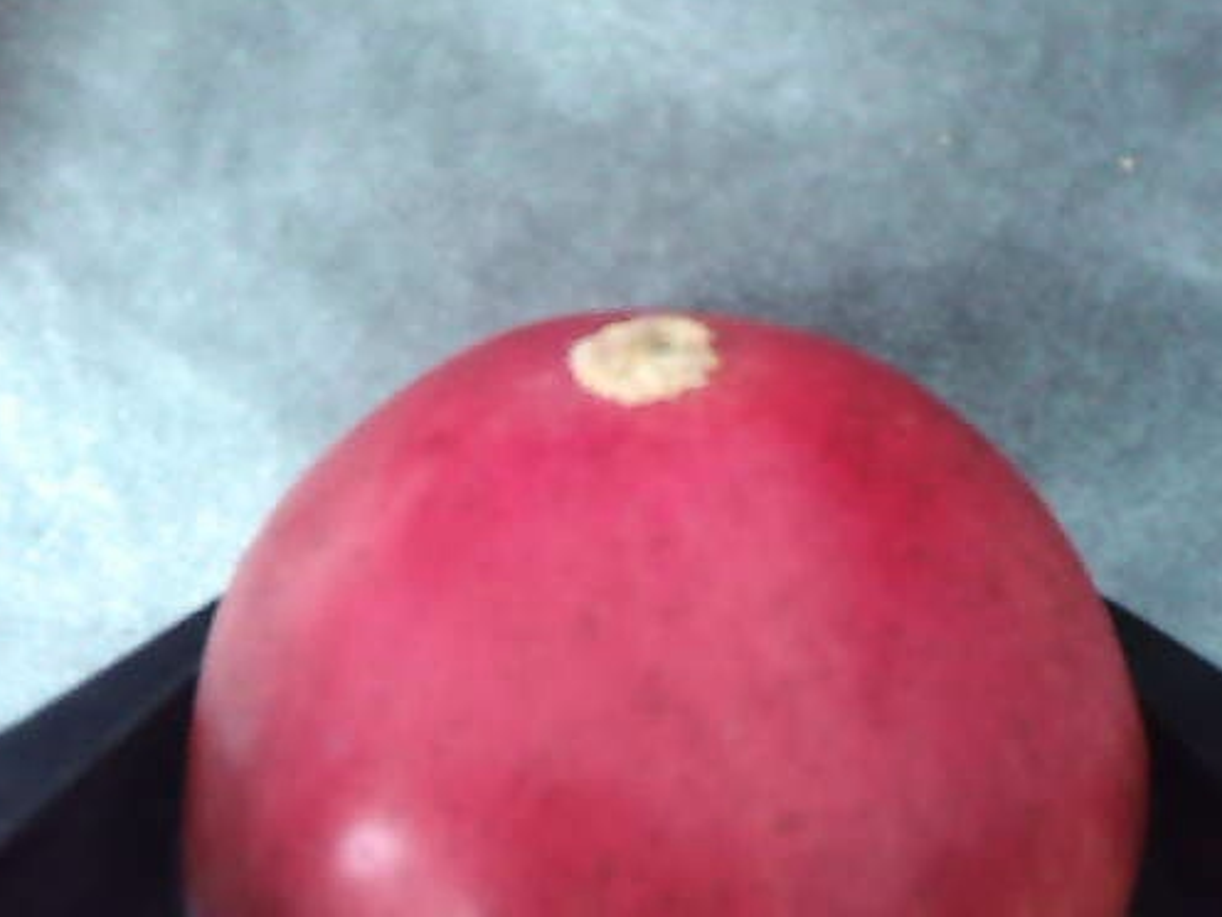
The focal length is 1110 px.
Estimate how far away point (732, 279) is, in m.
0.125
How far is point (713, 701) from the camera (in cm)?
6.6
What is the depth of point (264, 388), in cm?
14.1
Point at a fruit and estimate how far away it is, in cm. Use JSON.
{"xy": [666, 644], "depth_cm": 6.8}
